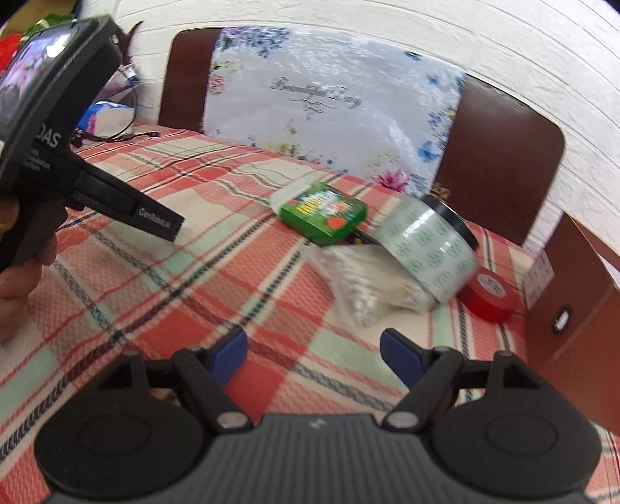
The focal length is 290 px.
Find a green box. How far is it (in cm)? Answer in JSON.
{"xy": [324, 213], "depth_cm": 26.2}
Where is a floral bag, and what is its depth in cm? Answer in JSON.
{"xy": [329, 101], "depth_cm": 43.3}
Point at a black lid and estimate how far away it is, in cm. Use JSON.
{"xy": [455, 220], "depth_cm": 19.7}
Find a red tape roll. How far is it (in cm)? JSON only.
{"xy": [490, 291], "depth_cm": 24.7}
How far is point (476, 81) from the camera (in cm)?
34.1
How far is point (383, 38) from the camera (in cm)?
36.1
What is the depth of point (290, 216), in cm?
26.7
